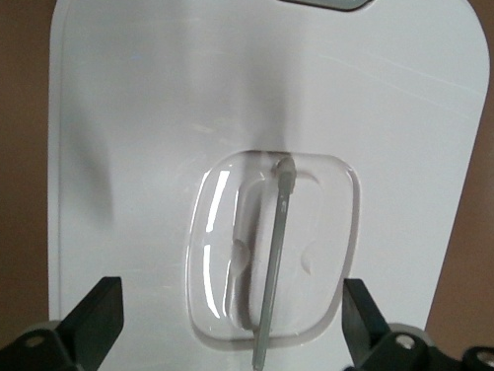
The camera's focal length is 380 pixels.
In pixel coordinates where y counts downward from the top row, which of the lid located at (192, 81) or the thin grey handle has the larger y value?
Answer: the thin grey handle
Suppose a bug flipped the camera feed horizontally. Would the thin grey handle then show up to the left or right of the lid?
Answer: left
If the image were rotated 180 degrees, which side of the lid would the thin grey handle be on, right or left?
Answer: left
